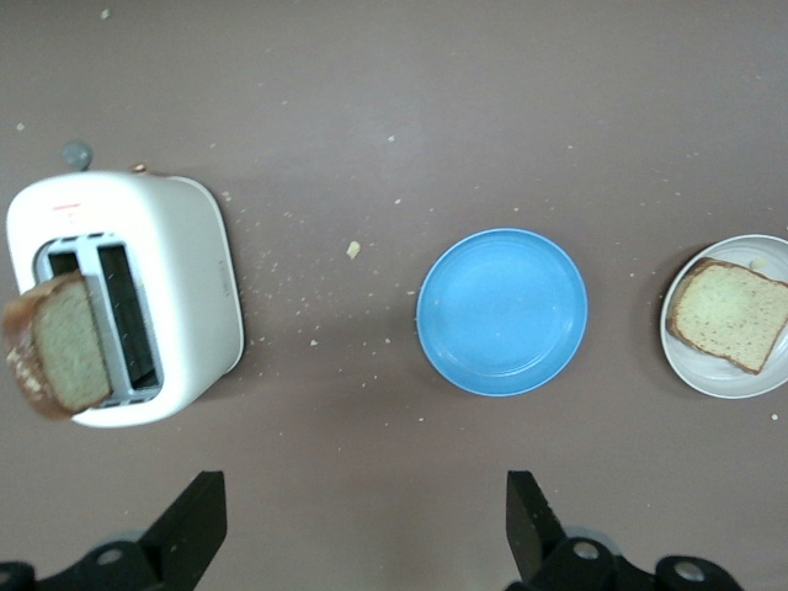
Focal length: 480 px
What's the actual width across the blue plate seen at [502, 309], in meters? 0.200 meters.
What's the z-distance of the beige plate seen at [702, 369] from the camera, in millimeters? 584 millimeters.
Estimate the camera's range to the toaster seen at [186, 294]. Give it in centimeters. 42.3 centimeters.
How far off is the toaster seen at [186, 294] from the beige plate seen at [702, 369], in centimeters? 59.3 centimeters.
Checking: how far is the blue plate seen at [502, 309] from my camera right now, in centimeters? 57.1 centimeters.
